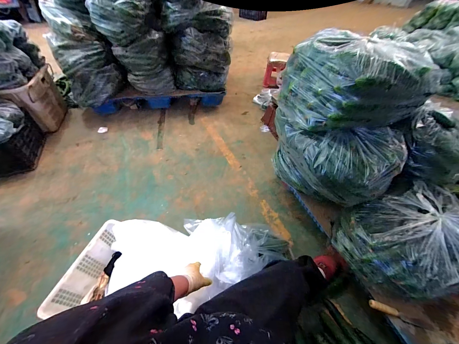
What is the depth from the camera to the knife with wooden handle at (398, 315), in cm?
64.1
